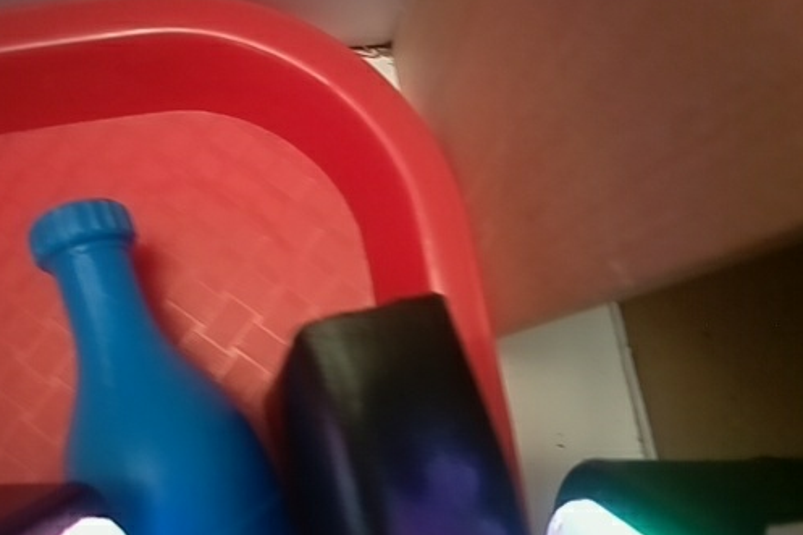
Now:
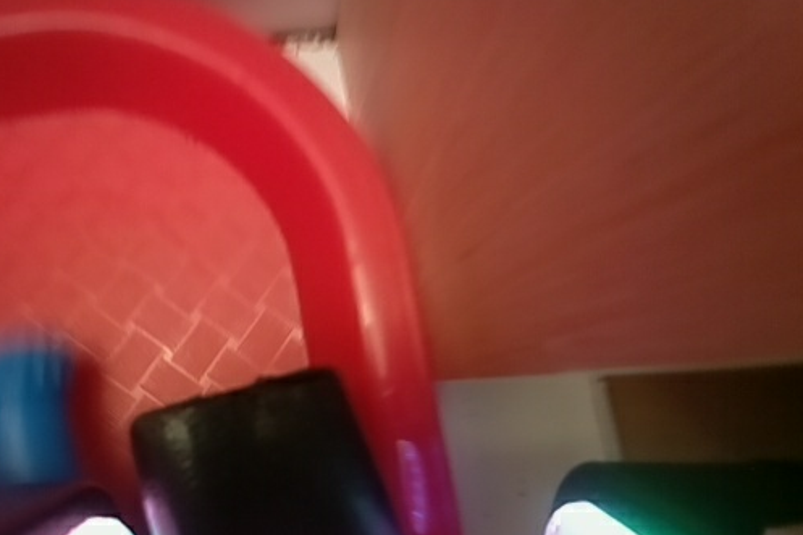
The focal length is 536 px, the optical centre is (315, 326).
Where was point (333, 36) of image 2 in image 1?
[389, 51]
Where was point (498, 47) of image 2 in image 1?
[563, 47]
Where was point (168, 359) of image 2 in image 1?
[259, 323]
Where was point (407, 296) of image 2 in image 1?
[472, 262]
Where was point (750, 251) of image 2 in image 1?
[759, 163]
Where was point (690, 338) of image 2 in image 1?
[722, 233]
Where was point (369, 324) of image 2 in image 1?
[437, 288]
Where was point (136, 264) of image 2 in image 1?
[229, 242]
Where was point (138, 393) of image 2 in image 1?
[232, 352]
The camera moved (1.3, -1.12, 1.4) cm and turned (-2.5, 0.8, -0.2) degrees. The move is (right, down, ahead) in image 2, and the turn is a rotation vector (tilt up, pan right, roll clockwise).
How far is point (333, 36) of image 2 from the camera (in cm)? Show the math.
In image 1: (389, 51)
Lens distortion: small
Corrected for the turn = (389, 51) rotated by (2.5, -0.8, 0.2) degrees = (384, 22)
Parallax in x = 384 - 333 = 51 px
Pixels from centre = 384 - 315 = 69 px
Depth = (focal length * move right - pixels from centre * move ahead) / parallax = (536 * 1.3 - 69 * 1.4) / 51 = (696.8 - 96.6) / 51 = 600.2 / 51 = 11.8 cm
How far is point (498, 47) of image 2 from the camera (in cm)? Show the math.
In image 1: (563, 47)
Lens distortion: too large to triangulate
Depth by eye ~ 4.9 cm
